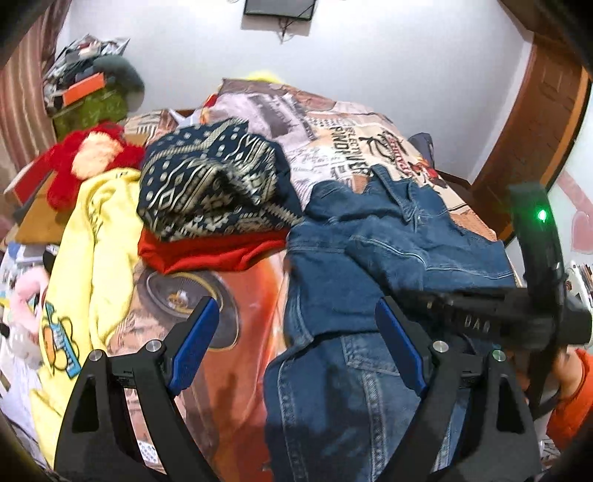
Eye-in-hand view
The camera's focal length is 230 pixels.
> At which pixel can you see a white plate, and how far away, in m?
white plate not found
